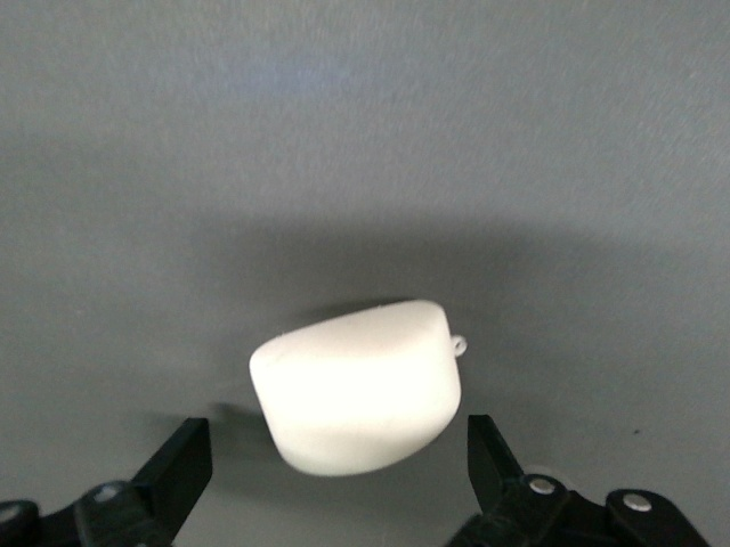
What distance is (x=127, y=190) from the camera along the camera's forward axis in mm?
138

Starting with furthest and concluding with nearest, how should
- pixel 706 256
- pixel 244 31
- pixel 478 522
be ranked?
pixel 706 256
pixel 244 31
pixel 478 522

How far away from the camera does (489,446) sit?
0.127m

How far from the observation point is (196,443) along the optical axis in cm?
14.1

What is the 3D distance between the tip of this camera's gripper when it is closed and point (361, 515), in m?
0.036

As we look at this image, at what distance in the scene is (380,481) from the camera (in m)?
0.171

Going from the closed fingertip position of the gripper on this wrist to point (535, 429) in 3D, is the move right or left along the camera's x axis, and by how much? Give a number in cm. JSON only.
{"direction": "right", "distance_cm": 7.3}

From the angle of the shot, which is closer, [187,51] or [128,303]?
[187,51]

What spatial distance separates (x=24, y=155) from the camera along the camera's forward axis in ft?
0.440

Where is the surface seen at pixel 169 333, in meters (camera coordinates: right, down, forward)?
(-0.069, 0.019, 0.152)

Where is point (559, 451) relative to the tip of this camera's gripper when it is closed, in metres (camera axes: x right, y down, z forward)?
(0.084, 0.004, 0.004)

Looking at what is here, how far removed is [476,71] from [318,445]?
4.66 inches

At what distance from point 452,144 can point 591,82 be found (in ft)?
0.146

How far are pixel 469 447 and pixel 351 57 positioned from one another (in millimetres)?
129

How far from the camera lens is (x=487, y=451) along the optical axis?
0.125m

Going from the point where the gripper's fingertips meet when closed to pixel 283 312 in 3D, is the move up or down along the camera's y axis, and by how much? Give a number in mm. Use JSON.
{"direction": "up", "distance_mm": 51}

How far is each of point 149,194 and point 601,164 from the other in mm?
142

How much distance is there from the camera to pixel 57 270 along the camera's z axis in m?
0.145

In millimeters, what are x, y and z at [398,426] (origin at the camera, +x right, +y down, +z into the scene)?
(9, 42, 125)

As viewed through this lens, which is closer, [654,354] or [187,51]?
[187,51]

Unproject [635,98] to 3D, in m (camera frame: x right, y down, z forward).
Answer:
(0.081, -0.054, 0.132)

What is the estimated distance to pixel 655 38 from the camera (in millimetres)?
128

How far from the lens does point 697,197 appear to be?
14.1 cm

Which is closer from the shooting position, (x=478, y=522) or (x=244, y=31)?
(x=478, y=522)

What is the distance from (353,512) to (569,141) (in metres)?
0.157

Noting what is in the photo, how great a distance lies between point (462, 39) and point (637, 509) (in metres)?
0.127

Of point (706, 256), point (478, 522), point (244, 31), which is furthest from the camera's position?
point (706, 256)
